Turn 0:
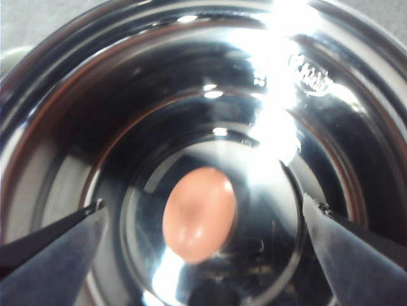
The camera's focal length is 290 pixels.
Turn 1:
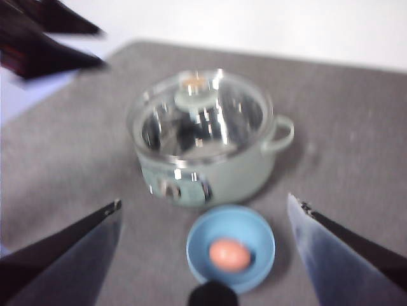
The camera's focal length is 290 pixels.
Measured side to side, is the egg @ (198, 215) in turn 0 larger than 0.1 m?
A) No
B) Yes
A
